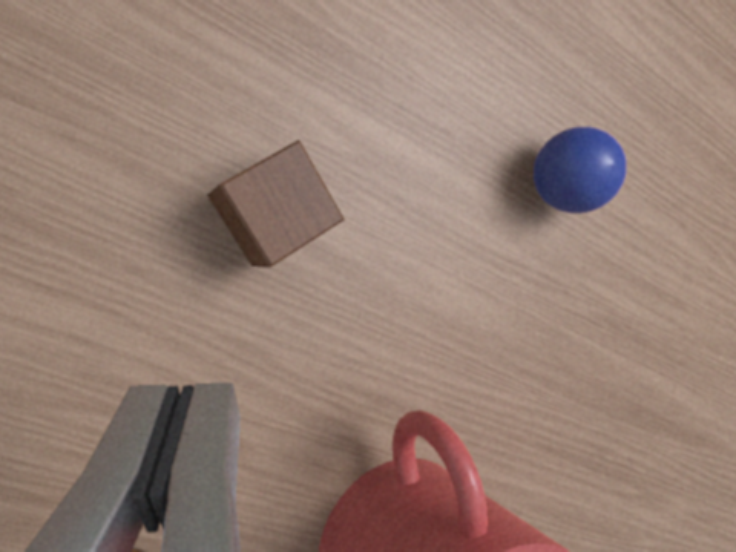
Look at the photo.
The surface at (568, 422) vs the ball near (580, 169): how much deeper into the scene is the first?
0.050 meters
The surface at (305, 535) — depth?
0.241 meters
Is the surface at (664, 308) farther from the camera than the block near (276, 206), or is it the other way around?
The surface at (664, 308)
Let me know the depth of the surface at (724, 59).
0.346 meters
The surface at (126, 295) nearer to the lens than the surface at (362, 250)?
Yes
